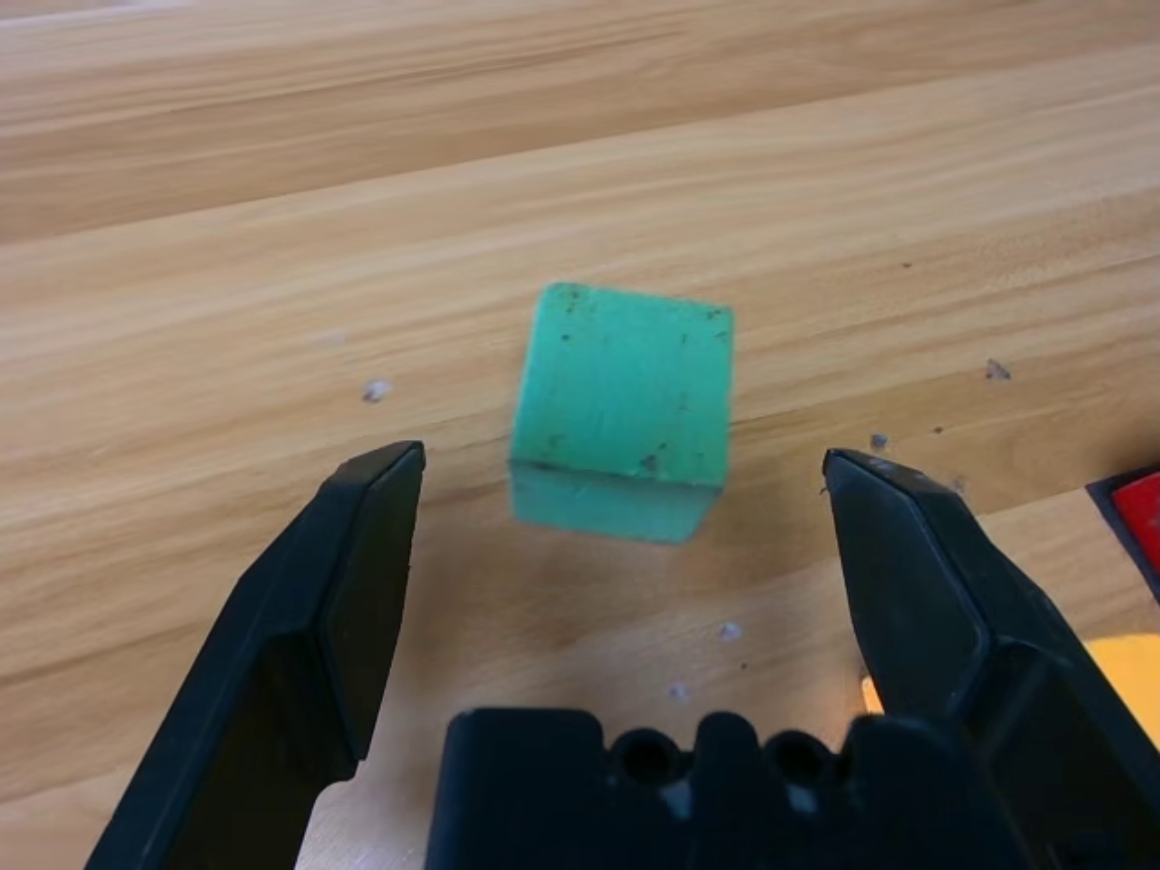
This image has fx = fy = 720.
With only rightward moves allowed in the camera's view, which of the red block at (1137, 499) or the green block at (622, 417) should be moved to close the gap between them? The green block
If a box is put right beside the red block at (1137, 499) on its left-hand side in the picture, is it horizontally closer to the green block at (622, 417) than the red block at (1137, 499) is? Yes
